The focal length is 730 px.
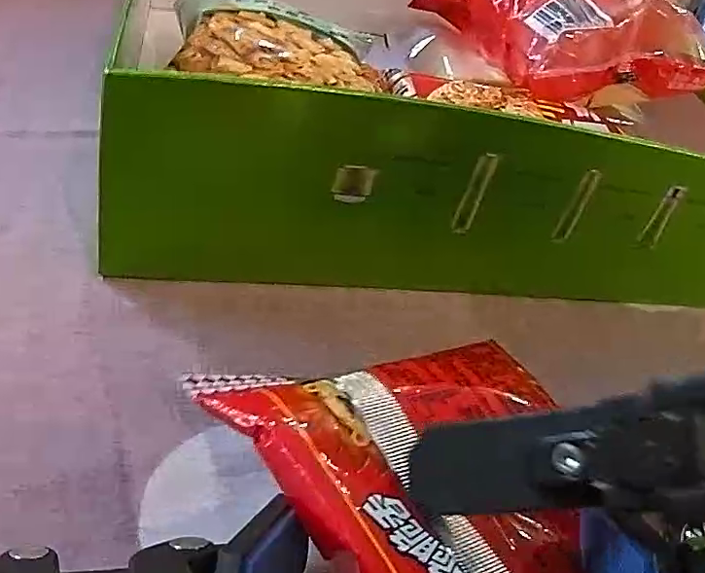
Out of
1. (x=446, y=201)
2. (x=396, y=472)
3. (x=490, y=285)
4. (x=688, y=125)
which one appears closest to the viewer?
(x=396, y=472)

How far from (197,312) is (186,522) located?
0.224 ft

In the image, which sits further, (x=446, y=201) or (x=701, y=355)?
(x=701, y=355)

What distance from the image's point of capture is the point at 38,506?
155 millimetres

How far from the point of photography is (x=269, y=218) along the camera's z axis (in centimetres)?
20.8

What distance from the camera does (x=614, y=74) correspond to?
28.1cm

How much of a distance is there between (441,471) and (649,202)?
5.94 inches

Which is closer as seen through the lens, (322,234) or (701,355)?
(322,234)

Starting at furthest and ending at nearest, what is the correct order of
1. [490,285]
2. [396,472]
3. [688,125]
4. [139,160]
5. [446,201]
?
[688,125] → [490,285] → [446,201] → [139,160] → [396,472]

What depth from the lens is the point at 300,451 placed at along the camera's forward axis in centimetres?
13.9

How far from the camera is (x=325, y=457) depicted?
0.456 feet

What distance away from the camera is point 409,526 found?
5.09 inches

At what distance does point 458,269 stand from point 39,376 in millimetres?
133

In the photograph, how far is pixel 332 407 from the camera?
15.0cm

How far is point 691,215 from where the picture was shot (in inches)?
9.27

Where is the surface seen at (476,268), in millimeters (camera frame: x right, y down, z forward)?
(41, -6, 238)

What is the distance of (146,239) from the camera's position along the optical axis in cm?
20.5

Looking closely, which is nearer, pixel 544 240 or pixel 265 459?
pixel 265 459

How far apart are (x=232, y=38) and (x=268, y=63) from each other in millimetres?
16

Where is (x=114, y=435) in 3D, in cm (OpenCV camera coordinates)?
(-6.1, 3.6, 17.4)

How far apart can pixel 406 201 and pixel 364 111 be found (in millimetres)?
35

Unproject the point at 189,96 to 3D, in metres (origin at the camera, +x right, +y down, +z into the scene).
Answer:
(-0.041, -0.048, 0.176)

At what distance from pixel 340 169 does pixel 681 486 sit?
0.440 ft
